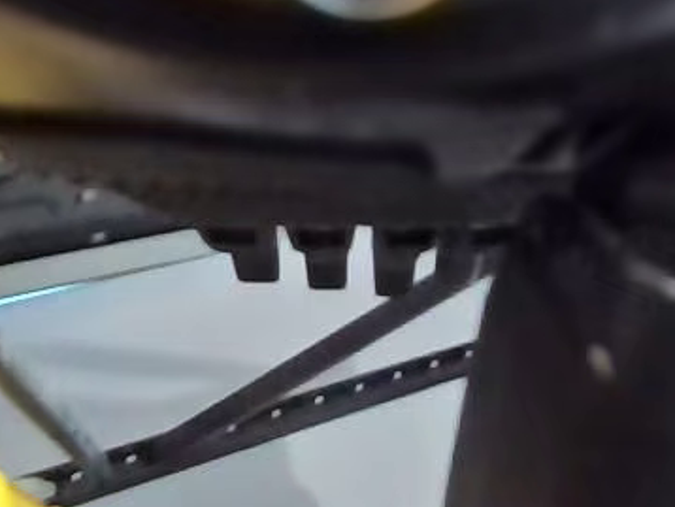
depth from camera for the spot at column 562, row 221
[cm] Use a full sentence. The depth of the spot at column 562, row 221 is 5.5 centimeters.
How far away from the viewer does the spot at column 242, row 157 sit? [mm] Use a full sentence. The spot at column 242, row 157 is at a depth of 58 millimeters.
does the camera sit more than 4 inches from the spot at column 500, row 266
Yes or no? No
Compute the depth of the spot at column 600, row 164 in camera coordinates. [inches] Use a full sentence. The depth of the spot at column 600, row 164 is 2.2 inches.
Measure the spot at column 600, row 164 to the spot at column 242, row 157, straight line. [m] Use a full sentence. Measured in 3D, the distance from the spot at column 600, row 164 to the spot at column 242, row 157 is 0.035 meters.
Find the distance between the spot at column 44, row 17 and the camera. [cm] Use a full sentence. Relative to the camera, the spot at column 44, row 17 sits at a depth of 5.2 centimeters.
